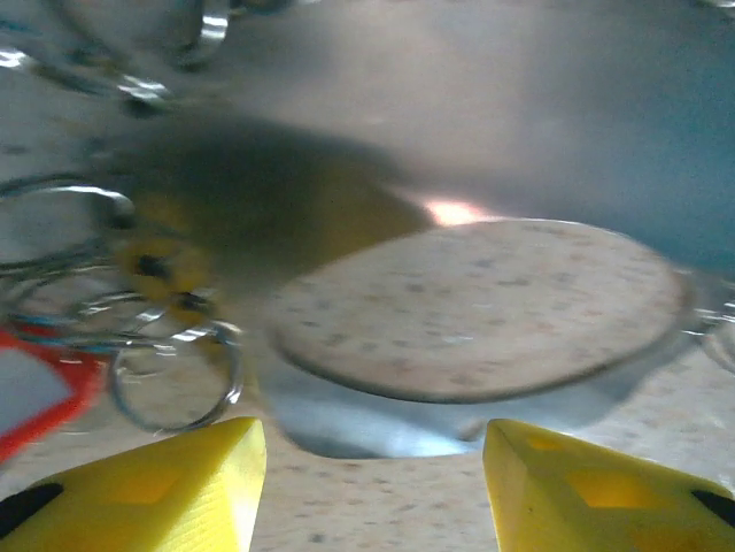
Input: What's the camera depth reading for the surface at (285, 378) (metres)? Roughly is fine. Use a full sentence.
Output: The estimated depth of the surface at (285, 378) from the camera is 0.10 m.
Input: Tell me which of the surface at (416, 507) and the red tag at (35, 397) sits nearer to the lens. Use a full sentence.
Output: Looking at the surface at (416, 507) and the red tag at (35, 397), the camera sits closer to the red tag at (35, 397).
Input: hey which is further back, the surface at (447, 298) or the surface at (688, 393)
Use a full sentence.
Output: Checking the surface at (447, 298) against the surface at (688, 393), the farther from the camera turns out to be the surface at (688, 393).
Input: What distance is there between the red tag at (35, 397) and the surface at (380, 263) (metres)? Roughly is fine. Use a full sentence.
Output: The distance of the red tag at (35, 397) from the surface at (380, 263) is about 0.07 m.
